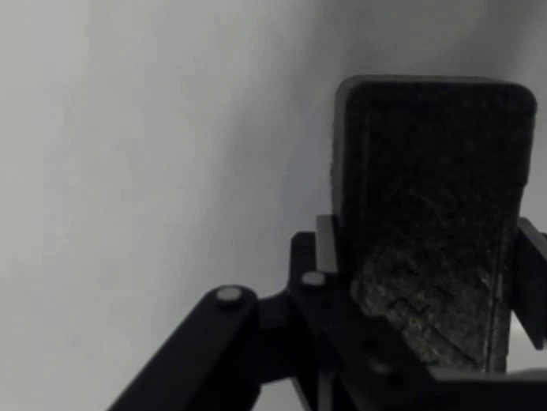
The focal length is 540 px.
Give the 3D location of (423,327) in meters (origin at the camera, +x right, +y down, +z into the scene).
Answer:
(0.044, 0.035, 0.155)

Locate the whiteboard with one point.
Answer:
(14, 175)

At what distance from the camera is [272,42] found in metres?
0.219

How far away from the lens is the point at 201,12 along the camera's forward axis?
0.702 feet

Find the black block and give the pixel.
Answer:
[436, 151]

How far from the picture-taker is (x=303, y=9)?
0.219 metres

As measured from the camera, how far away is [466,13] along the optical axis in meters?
0.231

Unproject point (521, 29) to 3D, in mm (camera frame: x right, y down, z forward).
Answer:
(113, -80, 235)

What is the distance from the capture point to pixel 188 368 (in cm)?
10.1

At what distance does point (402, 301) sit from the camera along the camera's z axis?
15.3 cm

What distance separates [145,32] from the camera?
0.217 meters

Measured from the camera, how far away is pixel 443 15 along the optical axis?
0.229 m
